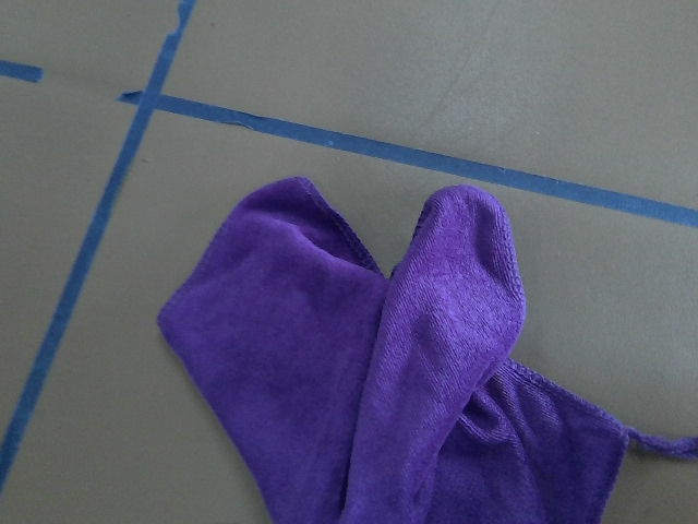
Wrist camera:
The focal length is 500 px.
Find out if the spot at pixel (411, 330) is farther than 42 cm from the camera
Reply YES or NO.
NO
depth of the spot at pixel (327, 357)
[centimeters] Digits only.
24.0
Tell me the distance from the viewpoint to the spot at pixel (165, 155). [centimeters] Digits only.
29.3
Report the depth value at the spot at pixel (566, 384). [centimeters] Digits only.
25.3
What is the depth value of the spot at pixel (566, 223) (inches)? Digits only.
10.7
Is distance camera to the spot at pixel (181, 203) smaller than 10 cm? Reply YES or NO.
NO
